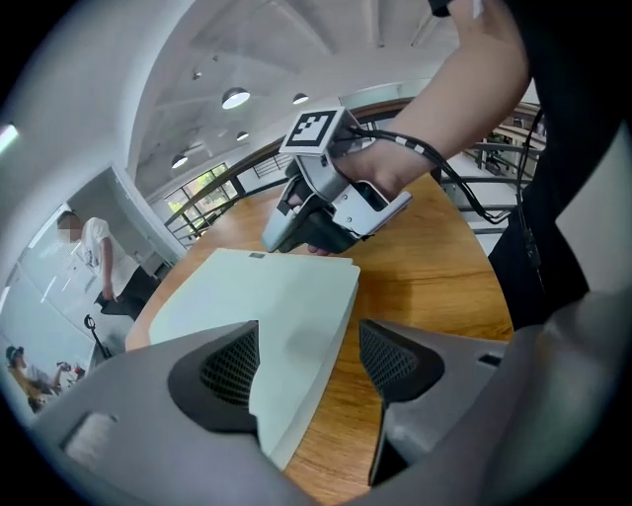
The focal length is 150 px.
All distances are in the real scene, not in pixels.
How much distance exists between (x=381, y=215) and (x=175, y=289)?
616 millimetres

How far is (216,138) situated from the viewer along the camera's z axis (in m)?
3.862

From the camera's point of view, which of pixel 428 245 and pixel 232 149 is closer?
pixel 428 245

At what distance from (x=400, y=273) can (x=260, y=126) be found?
24.938 feet

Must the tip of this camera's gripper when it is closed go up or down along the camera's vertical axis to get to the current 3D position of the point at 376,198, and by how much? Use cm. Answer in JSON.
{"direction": "up", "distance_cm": 10.5}

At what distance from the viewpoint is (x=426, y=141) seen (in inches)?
4.17

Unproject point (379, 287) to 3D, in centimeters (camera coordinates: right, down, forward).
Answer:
(9.0, 5.0, 18.8)

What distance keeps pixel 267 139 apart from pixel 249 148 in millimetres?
1090

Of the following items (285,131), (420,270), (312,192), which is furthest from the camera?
(285,131)

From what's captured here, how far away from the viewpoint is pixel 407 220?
0.255 metres

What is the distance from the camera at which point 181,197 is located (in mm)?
4460

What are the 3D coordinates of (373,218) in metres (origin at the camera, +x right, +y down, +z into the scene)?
(0.056, -0.029, 0.130)

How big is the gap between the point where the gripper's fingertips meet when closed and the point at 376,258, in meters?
0.152

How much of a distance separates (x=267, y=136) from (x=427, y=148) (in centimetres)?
760.0

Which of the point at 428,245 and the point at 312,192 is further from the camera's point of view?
the point at 428,245

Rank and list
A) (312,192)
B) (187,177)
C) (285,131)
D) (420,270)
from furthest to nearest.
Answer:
(285,131) > (187,177) > (420,270) > (312,192)

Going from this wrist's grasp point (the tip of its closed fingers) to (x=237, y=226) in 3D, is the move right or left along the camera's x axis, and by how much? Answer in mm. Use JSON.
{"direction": "left", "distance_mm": 303}

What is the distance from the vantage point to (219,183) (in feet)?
3.515

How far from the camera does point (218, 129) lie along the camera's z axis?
12.390 feet

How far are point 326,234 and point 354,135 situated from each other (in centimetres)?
12.3

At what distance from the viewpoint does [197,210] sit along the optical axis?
5.138m

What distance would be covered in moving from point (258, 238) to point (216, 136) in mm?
6021

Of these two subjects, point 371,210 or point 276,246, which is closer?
point 371,210

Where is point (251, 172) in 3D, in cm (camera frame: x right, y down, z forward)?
(-320.8, -407.3, 697.9)

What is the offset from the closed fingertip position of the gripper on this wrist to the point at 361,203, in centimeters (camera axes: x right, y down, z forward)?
(3.8, -9.8, 2.2)

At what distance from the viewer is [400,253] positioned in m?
0.213

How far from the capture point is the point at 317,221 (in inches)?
6.79
